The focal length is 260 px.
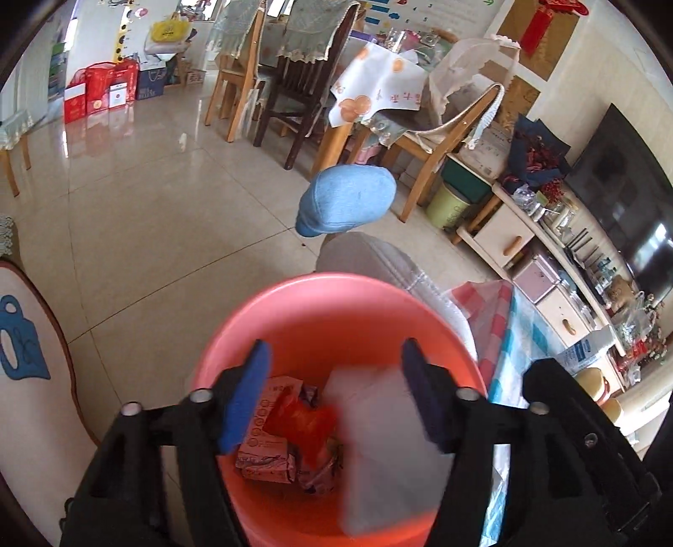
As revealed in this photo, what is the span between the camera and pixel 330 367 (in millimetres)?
263

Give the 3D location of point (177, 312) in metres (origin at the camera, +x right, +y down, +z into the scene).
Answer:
(-0.451, 0.094, 0.624)

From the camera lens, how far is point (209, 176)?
1033 millimetres

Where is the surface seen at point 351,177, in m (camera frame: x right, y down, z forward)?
(0.024, -0.174, 0.423)

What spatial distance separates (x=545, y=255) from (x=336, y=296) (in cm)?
145.4

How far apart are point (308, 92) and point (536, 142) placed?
122.9cm

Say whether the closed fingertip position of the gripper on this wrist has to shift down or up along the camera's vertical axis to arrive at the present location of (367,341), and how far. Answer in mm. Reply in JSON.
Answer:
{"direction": "down", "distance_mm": 26}

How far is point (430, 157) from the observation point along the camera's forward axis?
3.550 feet

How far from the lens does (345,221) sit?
17.42 inches

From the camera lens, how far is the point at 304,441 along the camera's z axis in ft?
0.699

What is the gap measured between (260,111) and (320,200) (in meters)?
1.412

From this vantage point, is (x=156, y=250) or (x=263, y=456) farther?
(x=156, y=250)

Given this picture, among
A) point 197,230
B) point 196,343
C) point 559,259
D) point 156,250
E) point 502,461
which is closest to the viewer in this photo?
point 502,461

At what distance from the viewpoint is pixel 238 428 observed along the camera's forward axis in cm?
6.9

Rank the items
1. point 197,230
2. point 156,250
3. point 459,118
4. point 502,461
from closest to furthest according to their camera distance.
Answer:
point 502,461, point 156,250, point 197,230, point 459,118

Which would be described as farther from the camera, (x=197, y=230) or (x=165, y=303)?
(x=197, y=230)

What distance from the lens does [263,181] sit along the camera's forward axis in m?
1.136

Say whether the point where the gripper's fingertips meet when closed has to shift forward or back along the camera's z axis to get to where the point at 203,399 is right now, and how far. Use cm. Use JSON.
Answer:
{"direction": "back", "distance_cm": 6.1}

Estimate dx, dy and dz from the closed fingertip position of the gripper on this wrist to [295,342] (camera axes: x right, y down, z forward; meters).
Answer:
(-0.037, 0.022, 0.093)

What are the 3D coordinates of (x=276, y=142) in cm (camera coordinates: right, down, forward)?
(-38.5, -85.5, 144.1)

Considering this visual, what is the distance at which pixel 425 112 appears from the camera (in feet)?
3.340

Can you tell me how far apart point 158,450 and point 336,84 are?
111.8cm

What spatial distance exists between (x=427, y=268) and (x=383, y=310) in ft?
3.400

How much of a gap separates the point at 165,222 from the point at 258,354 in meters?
0.950

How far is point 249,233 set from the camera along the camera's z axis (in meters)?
0.903

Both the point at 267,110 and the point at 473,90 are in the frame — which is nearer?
the point at 473,90

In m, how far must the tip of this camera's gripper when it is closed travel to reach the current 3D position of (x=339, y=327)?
0.103
